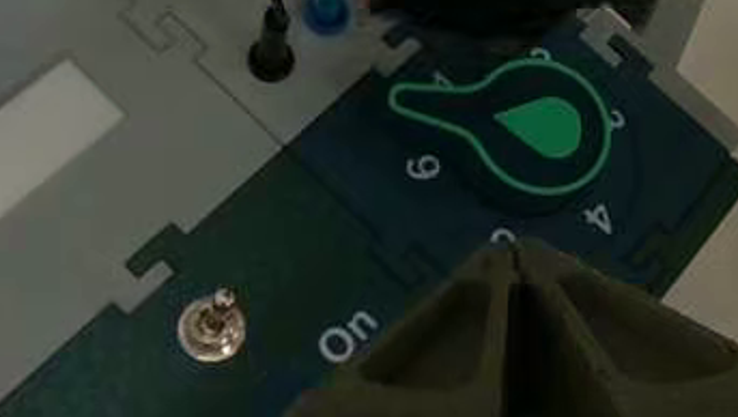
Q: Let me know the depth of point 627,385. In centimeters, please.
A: 8.9 cm from the camera.
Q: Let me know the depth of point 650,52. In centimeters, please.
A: 29.8 cm from the camera.
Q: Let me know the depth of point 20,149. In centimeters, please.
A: 26.3 cm from the camera.
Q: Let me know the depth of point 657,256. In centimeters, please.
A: 27.7 cm from the camera.
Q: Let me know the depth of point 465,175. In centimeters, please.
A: 27.3 cm from the camera.
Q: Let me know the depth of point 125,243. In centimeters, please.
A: 25.8 cm from the camera.
